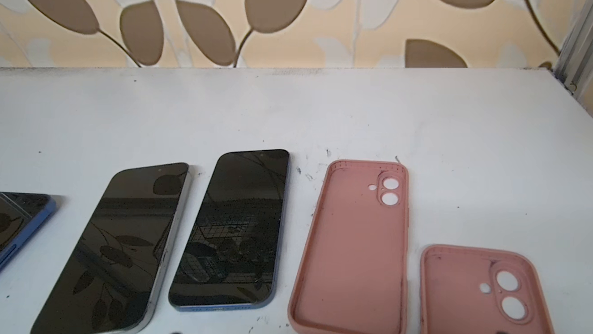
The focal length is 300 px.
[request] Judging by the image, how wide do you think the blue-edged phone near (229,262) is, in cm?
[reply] 7.1 centimeters
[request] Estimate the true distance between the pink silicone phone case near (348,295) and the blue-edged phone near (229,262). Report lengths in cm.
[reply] 8.8 centimeters
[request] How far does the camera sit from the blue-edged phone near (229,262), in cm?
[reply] 21.5 centimeters
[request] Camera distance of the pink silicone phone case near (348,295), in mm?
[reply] 200 millimeters
